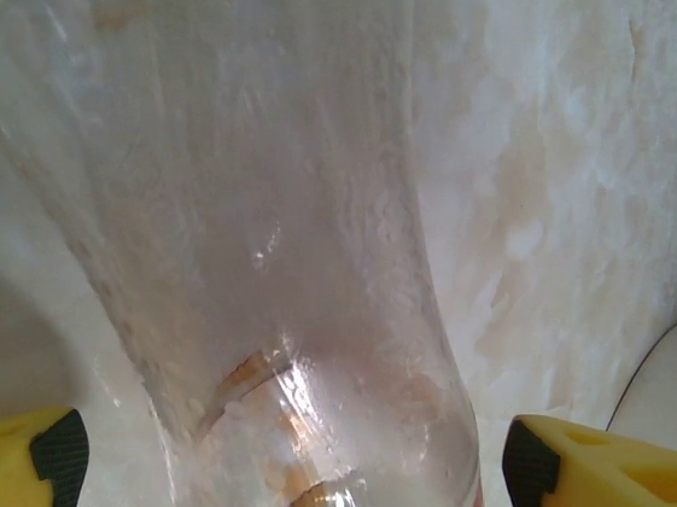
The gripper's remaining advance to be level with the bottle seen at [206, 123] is 3.6 cm.
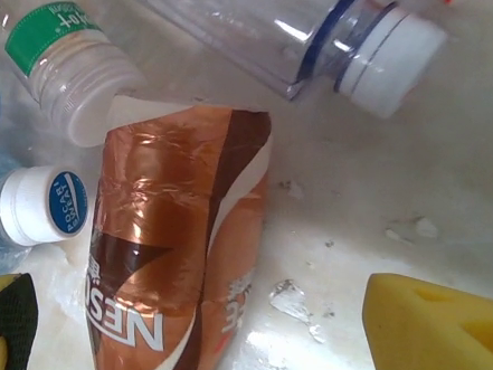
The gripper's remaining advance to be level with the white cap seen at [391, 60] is 5.3 cm.
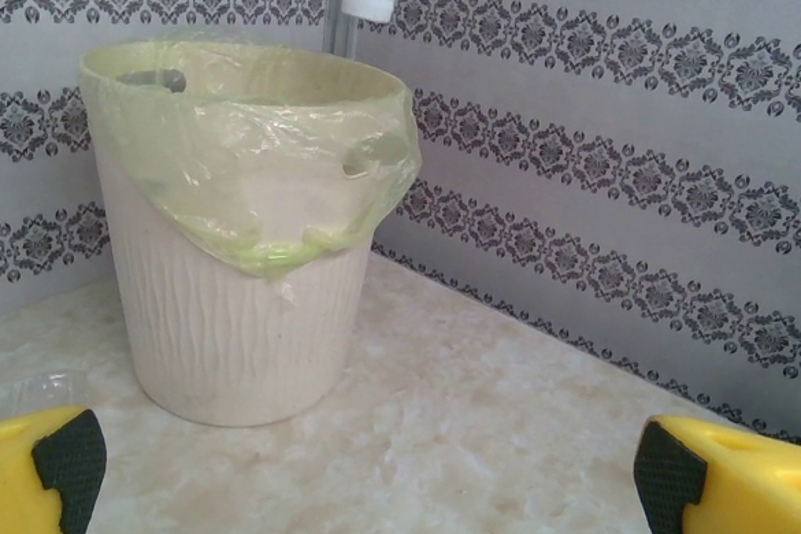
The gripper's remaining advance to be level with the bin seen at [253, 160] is 26.2 cm.
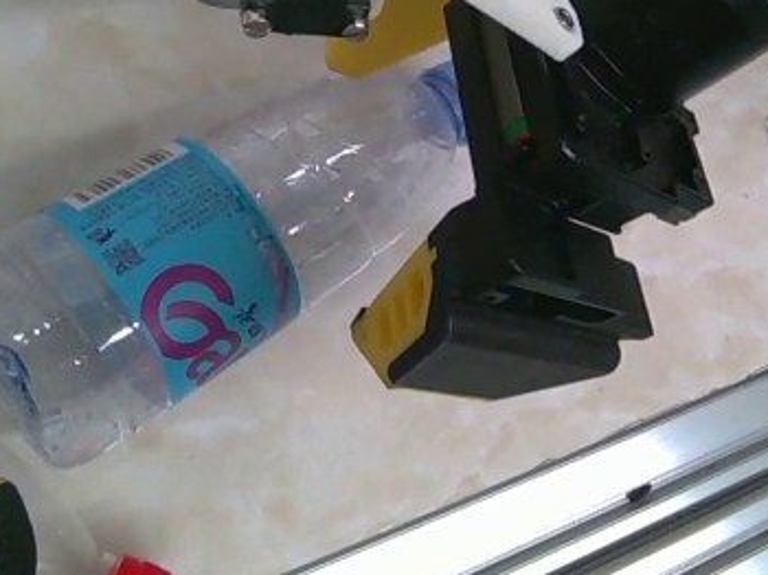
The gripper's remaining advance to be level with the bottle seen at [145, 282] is 13.4 cm.
